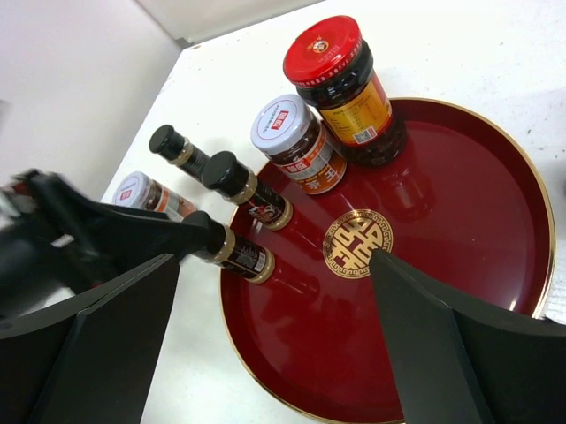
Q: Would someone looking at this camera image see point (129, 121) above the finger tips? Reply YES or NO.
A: YES.
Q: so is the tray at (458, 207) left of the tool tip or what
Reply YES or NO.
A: NO.
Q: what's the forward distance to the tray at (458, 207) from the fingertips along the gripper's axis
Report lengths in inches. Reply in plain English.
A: The fingertips would draw level with the tray at (458, 207) after a forward move of 4 inches.
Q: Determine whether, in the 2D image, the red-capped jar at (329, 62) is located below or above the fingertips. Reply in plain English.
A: In the 2D image, the red-capped jar at (329, 62) is above the fingertips.
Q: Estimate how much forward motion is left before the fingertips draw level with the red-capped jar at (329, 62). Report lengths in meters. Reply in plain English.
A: Along the gripper's pointing direction, the red-capped jar at (329, 62) lies ahead of the fingertips by 0.16 meters.
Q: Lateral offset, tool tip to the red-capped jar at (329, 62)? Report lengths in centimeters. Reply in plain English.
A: The left/right displacement of the red-capped jar at (329, 62) relative to the tool tip is 4 centimeters to the right.
